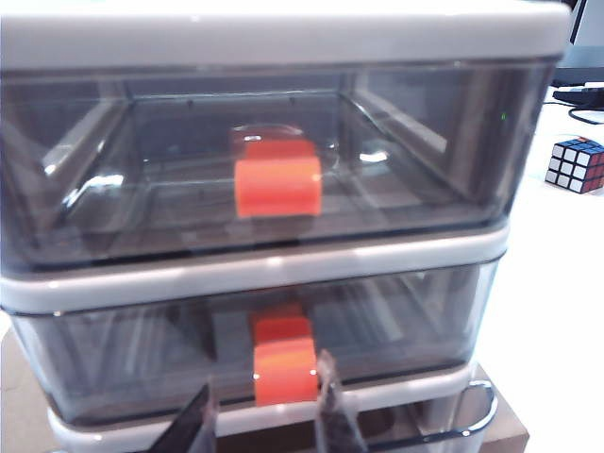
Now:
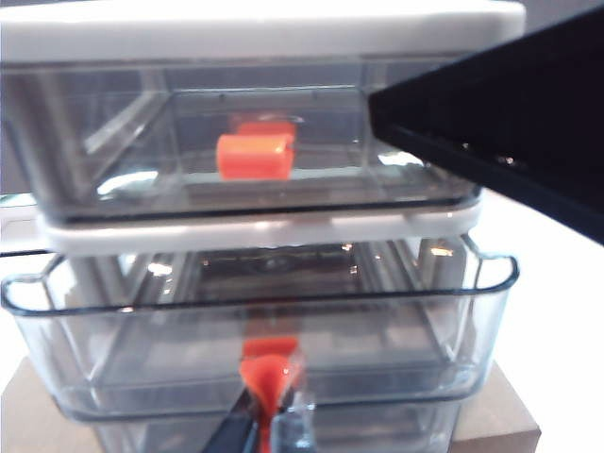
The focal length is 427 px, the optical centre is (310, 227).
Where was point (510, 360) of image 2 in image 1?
[496, 361]
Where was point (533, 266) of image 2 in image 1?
[510, 265]
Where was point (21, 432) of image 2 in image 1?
out of view
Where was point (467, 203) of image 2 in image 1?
[499, 224]
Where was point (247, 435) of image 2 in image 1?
on the gripper
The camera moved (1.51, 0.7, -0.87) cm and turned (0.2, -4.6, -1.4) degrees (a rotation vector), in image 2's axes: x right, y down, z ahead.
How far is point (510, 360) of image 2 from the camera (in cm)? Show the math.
In image 1: (496, 361)
Lens distortion: small
Without the rotation = (496, 361) rotated by (-0.2, 4.6, 1.4) degrees = (535, 373)
Disparity in x = 535 − 510 = 25 px
Pixels from centre = 535 − 310 = 225 px
Depth = (focal length × move right − pixels from centre × move ahead) / disparity = (427 × 1.51 − 225 × (-0.87)) / 25 = (644.77 − (-195.75)) / 25 = 840.52 / 25 = 33.6 cm
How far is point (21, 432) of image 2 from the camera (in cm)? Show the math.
In image 1: out of view, so can't triangulate
Depth ≈ 18.1 cm
